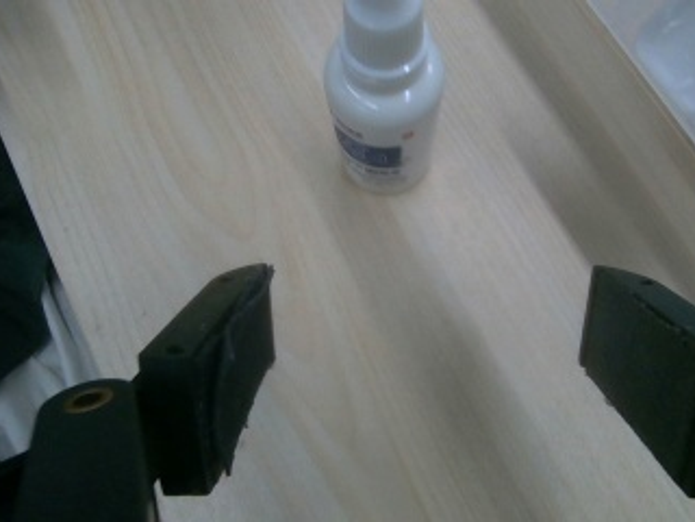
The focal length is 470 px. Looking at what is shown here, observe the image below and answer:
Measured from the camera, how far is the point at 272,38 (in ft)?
0.591

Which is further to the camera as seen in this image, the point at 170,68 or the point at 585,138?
the point at 170,68

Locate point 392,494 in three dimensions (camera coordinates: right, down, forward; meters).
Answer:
(0.014, 0.072, 0.145)

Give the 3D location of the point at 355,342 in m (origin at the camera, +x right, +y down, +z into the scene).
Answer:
(0.003, 0.027, 0.155)

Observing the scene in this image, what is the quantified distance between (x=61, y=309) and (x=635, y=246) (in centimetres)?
24.8

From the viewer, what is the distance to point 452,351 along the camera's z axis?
151 mm

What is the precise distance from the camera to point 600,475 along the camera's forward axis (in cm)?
14.0

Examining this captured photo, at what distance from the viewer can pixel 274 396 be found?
0.154 meters

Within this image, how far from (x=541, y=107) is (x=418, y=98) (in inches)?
2.83

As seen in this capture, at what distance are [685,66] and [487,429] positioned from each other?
11.3 cm

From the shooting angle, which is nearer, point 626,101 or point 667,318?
point 667,318

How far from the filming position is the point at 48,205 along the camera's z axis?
0.175m

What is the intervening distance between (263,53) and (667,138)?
0.492 ft

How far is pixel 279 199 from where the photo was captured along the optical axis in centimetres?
16.7

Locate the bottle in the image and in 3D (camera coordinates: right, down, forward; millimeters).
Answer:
(383, 107), at (9, -38, 118)

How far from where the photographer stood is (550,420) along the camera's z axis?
0.473 feet

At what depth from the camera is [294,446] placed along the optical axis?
15.0 centimetres

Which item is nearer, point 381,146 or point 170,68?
point 381,146
